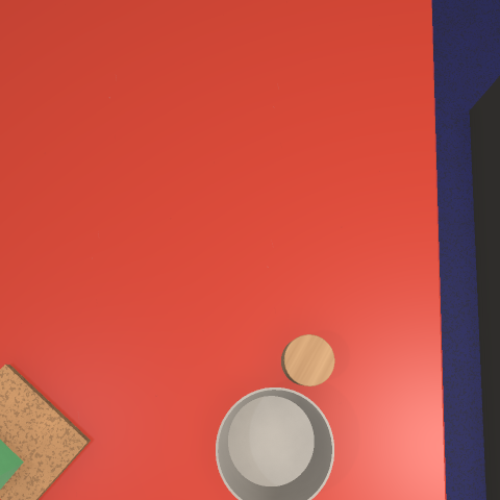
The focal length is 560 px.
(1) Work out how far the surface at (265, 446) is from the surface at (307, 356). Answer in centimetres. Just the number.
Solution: 10.7
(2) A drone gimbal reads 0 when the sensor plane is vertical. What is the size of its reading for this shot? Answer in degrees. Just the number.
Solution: 77
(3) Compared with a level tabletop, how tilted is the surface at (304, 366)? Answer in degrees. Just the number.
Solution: 0
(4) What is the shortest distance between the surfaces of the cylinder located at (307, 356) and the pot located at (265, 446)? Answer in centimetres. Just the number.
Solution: 1.0
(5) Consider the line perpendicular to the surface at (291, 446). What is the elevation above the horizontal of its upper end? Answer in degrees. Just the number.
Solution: 90
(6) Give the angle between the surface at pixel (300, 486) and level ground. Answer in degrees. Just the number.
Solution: 82
